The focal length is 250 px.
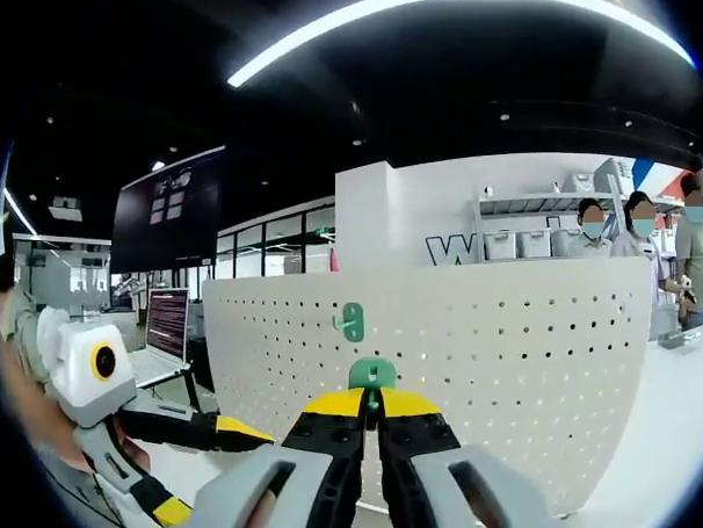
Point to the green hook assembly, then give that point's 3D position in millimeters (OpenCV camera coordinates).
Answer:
(372, 373), at (11, 59, 124)

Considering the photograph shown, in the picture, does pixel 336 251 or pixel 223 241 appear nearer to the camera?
pixel 336 251

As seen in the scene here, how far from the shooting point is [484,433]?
18.5 centimetres

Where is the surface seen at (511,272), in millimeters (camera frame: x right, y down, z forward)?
(146, 6, 192)

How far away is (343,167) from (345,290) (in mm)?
3118

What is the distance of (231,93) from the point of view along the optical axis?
173.3cm

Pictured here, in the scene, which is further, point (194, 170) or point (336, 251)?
point (336, 251)

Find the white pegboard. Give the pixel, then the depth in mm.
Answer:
(504, 371), 186 mm

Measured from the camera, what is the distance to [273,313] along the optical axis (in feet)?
1.09

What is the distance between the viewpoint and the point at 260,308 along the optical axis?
347 millimetres

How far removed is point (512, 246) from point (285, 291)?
200.0 cm

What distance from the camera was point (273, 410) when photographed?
333 millimetres

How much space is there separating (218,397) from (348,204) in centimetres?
275.6

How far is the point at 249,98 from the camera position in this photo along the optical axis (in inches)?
73.43

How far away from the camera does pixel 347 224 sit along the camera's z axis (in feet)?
9.71

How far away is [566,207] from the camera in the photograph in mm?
1735

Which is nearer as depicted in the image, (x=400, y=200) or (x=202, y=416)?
(x=202, y=416)

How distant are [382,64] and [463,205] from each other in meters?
1.72

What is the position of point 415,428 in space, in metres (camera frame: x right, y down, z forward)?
(0.020, 0.053, 0.065)
